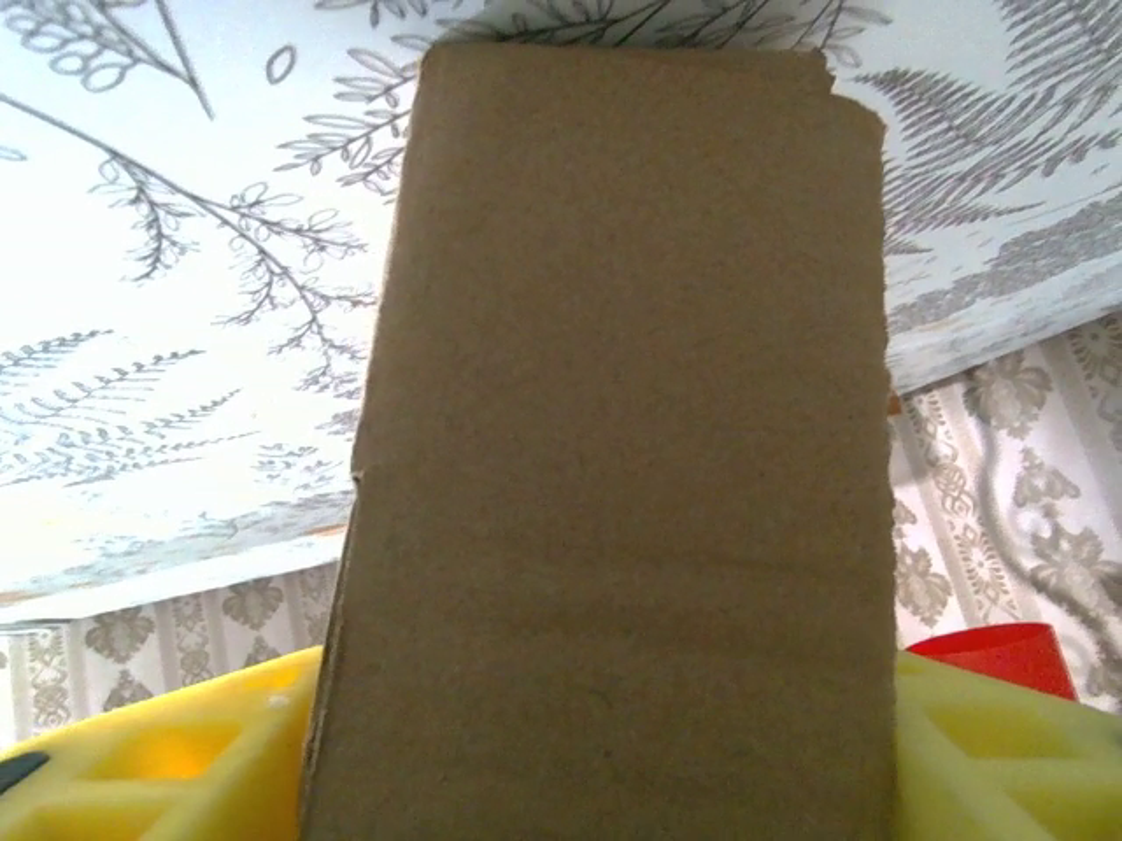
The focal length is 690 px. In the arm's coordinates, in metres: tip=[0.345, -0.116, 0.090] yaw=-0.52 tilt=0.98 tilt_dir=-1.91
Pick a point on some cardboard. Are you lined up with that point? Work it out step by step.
Cardboard: at (614, 617)
Going straight down, the gripper lands at: (446, 187)
Gap right in the image ~ 0.007 m
Gap up in the image ~ 0.030 m, ignoring height (the point only appears below the landing spot because of the viewpoint)
Image right, in the arm's axes = (cos(yaw), sin(yaw)) = (cos(-0.52), sin(-0.52)) = (0.868, -0.497)
Image up, in the arm's axes = (-sin(yaw), cos(yaw)) = (0.497, 0.868)
Move = gap right * image right + gap up * image up = 0.007 * (0.868, -0.497) + 0.030 * (0.497, 0.868) = (0.021, 0.023) m
New position = tip + move = (0.345, -0.116) + (0.021, 0.023) = (0.366, -0.093) m
Distance to move = sqrt(0.021**2 + 0.023**2) = 0.031 m
Lined up (within 0.02 m)? 0.031 >= 0.02, so no
